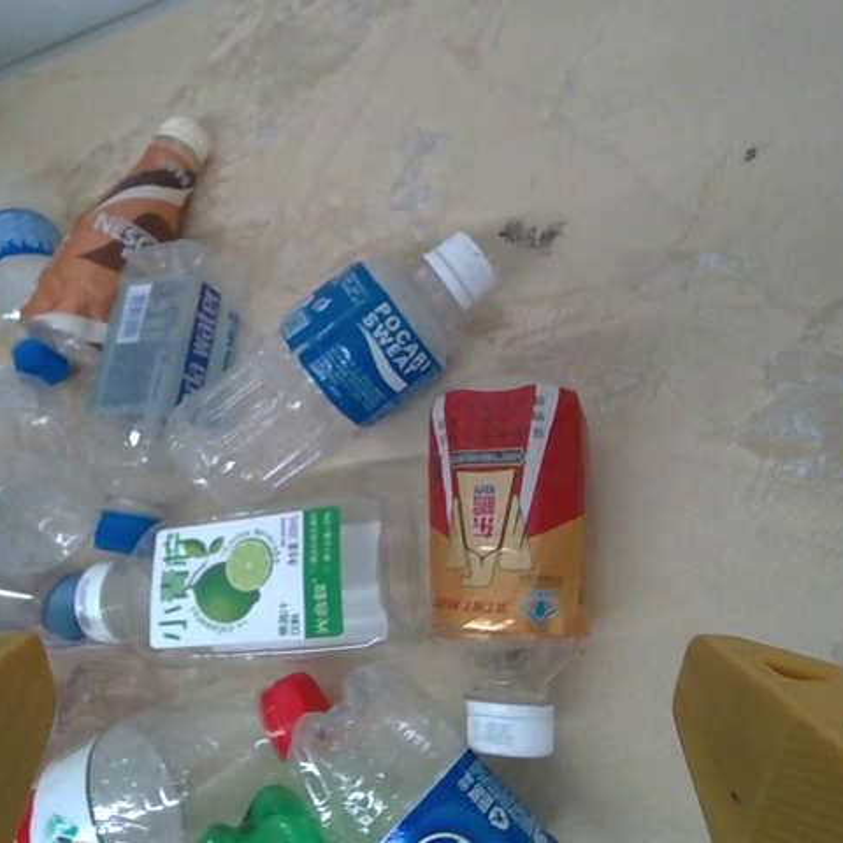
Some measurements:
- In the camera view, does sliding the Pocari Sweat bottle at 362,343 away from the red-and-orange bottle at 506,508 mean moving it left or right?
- Left.
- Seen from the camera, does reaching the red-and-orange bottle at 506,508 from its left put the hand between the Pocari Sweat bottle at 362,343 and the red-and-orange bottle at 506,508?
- Yes.
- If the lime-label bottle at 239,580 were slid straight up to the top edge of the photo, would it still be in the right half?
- No.
